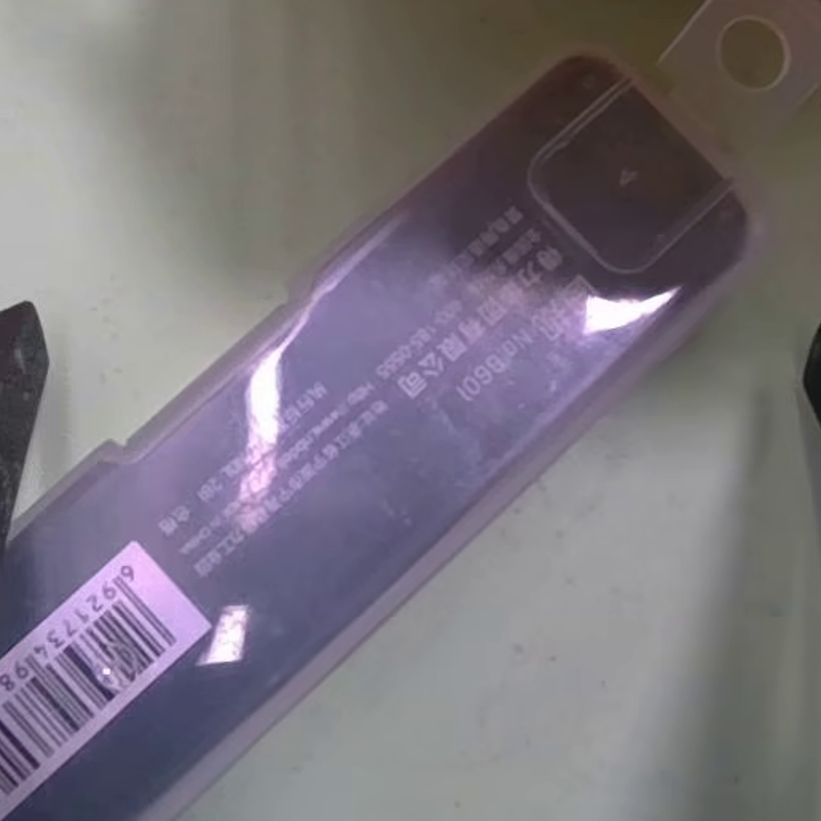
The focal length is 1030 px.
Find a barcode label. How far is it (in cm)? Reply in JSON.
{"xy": [115, 635], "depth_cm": 11.4}
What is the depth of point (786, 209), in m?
0.137
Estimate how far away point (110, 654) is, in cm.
11.4
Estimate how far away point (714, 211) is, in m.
0.124
